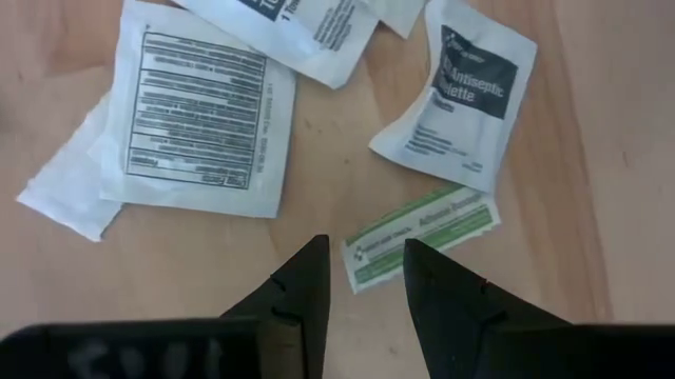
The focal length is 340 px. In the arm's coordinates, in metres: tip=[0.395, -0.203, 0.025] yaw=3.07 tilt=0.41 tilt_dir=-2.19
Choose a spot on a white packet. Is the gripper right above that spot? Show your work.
White packet: pixel (195, 141)
Going straight down, the gripper lands at: (365, 248)
Offset right in the picture ~ -0.054 m
Offset up in the picture ~ 0.034 m
Picture right, in the arm's axes = (cos(yaw), sin(yaw)) = (cos(3.07), sin(3.07)) = (-0.997, 0.072)
Picture up, in the arm's axes = (-sin(yaw), cos(yaw)) = (-0.072, -0.997)
Move = offset right * picture right + offset up * picture up = -0.054 * (-0.997, 0.072) + 0.034 * (-0.072, -0.997) = (0.051, -0.038) m
New position = tip + move = (0.395, -0.203) + (0.051, -0.038) = (0.446, -0.241) m
Length of the move = sqrt(0.051**2 + (-0.038)**2) = 0.064 m
Lined up (within 0.02 m)? 0.064 >= 0.02, so no
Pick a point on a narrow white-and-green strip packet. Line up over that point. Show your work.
Narrow white-and-green strip packet: pixel (454, 215)
Going straight down, the gripper lands at: (365, 248)
Offset right in the picture ~ 0.032 m
Offset up in the picture ~ 0.010 m
Picture right, in the arm's axes = (cos(yaw), sin(yaw)) = (cos(3.07), sin(3.07)) = (-0.997, 0.072)
Picture up, in the arm's axes = (-sin(yaw), cos(yaw)) = (-0.072, -0.997)
Move = offset right * picture right + offset up * picture up = 0.032 * (-0.997, 0.072) + 0.010 * (-0.072, -0.997) = (-0.033, -0.008) m
New position = tip + move = (0.395, -0.203) + (-0.033, -0.008) = (0.362, -0.211) m
Length of the move = sqrt((-0.033)**2 + (-0.008)**2) = 0.034 m
Already lined up (within 0.02 m)? 0.034 >= 0.02, so no
